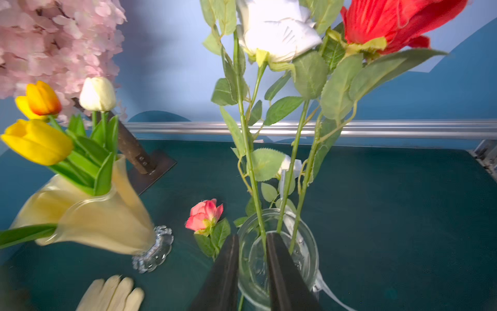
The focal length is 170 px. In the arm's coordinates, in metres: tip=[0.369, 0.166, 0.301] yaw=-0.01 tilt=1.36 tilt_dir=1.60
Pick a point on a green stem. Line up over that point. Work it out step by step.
Green stem: at (311, 156)
Spot straight below the gripper: (249, 247)
Offset right in the picture ≈ 0.057 m
Offset up in the picture ≈ 0.089 m
Picture right, in the arm's axes = (cos(yaw), sin(yaw)) = (cos(-0.01), sin(-0.01)) = (1.000, -0.010)
Picture up, in the arm's axes = (-sin(yaw), cos(yaw)) = (0.010, 1.000)
Move = offset right · picture right + offset up · picture up = 0.057 · (1.000, -0.010) + 0.089 · (0.010, 1.000) = (0.058, 0.088) m
New position = tip + move = (0.369, 0.166) + (0.058, 0.088) = (0.427, 0.254) m
Distance to move = √(0.058² + 0.088²) = 0.105 m
Lined up before the move (within 0.02 m)? 0.105 ≥ 0.02, so no
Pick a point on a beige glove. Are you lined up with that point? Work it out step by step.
Beige glove: at (107, 296)
Spot straight below the gripper: (249, 247)
Offset right in the picture ≈ -0.347 m
Offset up in the picture ≈ 0.055 m (measured parallel to the ground, though from here the point appears below the landing spot)
Picture right, in the arm's axes = (cos(yaw), sin(yaw)) = (cos(-0.01), sin(-0.01)) = (1.000, -0.010)
Picture up, in the arm's axes = (-sin(yaw), cos(yaw)) = (0.010, 1.000)
Move = offset right · picture right + offset up · picture up = -0.347 · (1.000, -0.010) + 0.055 · (0.010, 1.000) = (-0.346, 0.058) m
New position = tip + move = (0.369, 0.166) + (-0.346, 0.058) = (0.023, 0.224) m
Distance to move = √((-0.346)² + 0.058²) = 0.351 m
Lined up (within 0.02 m)? 0.351 ≥ 0.02, so no
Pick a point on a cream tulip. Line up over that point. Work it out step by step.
Cream tulip: at (97, 96)
Spot straight below the gripper: (249, 247)
Offset right in the picture ≈ -0.209 m
Offset up in the picture ≈ 0.186 m
Picture right, in the arm's axes = (cos(yaw), sin(yaw)) = (cos(-0.01), sin(-0.01)) = (1.000, -0.010)
Picture up, in the arm's axes = (-sin(yaw), cos(yaw)) = (0.010, 1.000)
Move = offset right · picture right + offset up · picture up = -0.209 · (1.000, -0.010) + 0.186 · (0.010, 1.000) = (-0.207, 0.188) m
New position = tip + move = (0.369, 0.166) + (-0.207, 0.188) = (0.162, 0.354) m
Distance to move = √((-0.207)² + 0.188²) = 0.280 m
Lined up before the move (within 0.02 m)? 0.280 ≥ 0.02, so no
